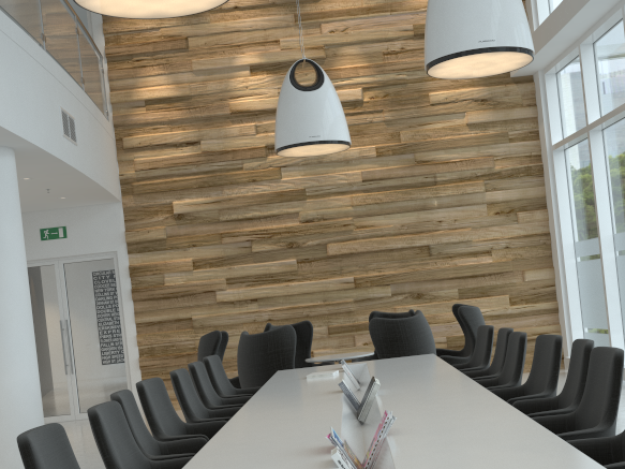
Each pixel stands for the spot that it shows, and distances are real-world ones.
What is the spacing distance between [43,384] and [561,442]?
11905 millimetres

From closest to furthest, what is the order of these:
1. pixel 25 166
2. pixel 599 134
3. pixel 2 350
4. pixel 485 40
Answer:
pixel 485 40 → pixel 2 350 → pixel 25 166 → pixel 599 134

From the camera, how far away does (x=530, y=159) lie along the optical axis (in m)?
13.7

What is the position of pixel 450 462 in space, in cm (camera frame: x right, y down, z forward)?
(49, 81, 331)

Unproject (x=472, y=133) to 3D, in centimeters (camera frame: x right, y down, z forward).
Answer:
(232, -146, 1382)

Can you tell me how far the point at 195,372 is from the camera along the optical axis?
7.54 m

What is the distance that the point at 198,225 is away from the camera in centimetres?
1404

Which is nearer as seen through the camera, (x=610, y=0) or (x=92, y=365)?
(x=610, y=0)

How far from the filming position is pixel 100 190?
41.8ft

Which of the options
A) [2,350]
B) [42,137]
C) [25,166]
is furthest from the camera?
[25,166]

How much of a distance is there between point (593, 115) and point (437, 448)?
9.09 metres

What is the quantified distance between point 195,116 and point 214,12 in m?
1.54

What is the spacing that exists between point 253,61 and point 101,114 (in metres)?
2.38

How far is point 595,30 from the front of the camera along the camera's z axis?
11.3 meters

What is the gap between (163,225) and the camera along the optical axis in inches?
554

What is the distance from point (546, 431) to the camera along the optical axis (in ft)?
12.2

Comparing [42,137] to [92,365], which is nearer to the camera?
[42,137]

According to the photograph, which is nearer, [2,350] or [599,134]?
[2,350]

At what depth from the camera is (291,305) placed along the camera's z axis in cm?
1386

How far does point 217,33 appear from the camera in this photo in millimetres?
14182

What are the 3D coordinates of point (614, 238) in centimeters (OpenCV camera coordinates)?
(379, 5, 1171)

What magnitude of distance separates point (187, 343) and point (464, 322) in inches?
195

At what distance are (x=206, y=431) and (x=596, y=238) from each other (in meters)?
7.58
